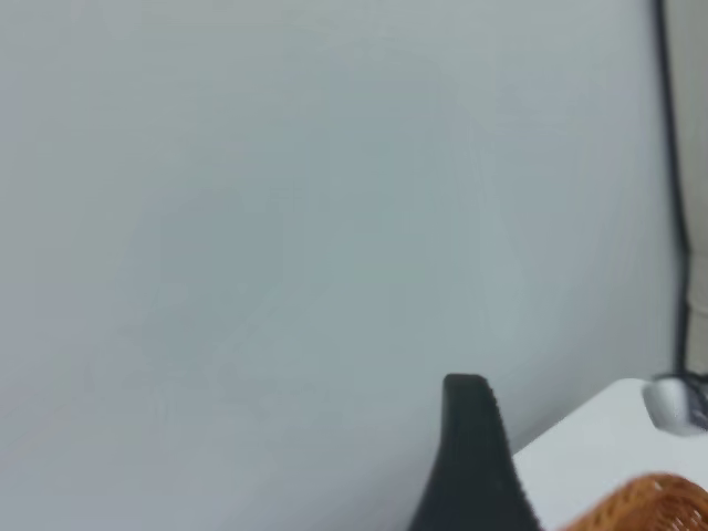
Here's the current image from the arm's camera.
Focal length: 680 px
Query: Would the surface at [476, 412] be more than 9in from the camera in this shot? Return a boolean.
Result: False
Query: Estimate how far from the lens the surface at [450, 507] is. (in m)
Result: The depth is 0.082m.
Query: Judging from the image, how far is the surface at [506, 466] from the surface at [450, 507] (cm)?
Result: About 1.5cm.
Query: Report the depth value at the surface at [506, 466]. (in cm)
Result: The depth is 9.4cm.
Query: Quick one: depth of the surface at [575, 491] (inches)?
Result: Close to 31.8in.
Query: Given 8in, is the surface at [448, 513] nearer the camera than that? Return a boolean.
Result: True
